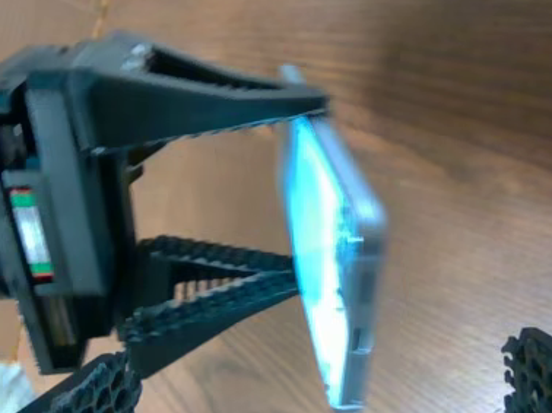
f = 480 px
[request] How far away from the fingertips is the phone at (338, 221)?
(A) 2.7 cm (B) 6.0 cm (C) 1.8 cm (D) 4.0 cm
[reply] D
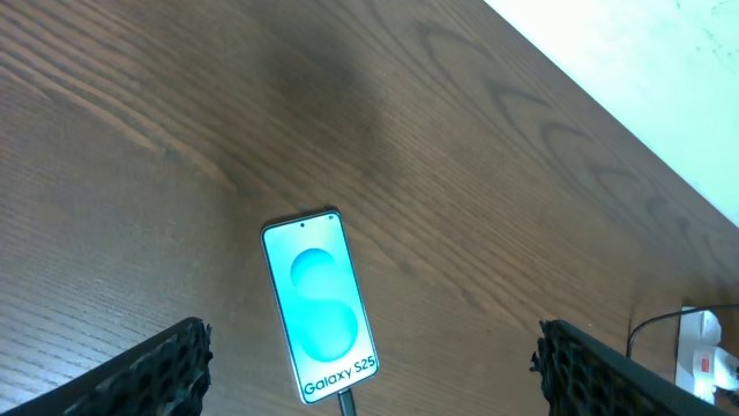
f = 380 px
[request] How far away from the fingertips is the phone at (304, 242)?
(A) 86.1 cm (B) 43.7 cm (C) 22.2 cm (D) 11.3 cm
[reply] C
